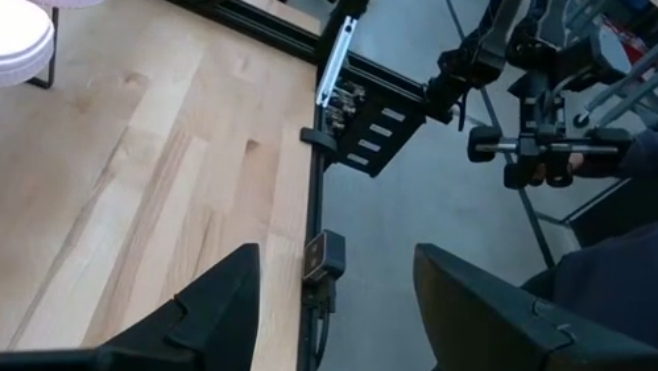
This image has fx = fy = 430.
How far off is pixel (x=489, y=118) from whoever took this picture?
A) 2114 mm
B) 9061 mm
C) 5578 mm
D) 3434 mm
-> D
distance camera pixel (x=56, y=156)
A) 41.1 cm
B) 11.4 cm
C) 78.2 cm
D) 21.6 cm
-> A
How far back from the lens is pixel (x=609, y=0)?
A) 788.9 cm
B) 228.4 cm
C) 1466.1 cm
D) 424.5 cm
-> D
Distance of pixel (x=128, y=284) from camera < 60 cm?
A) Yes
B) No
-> A
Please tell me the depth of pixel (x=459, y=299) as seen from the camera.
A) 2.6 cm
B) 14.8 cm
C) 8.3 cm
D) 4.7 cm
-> C
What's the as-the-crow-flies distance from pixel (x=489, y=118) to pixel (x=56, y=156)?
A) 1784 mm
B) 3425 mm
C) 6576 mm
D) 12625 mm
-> B
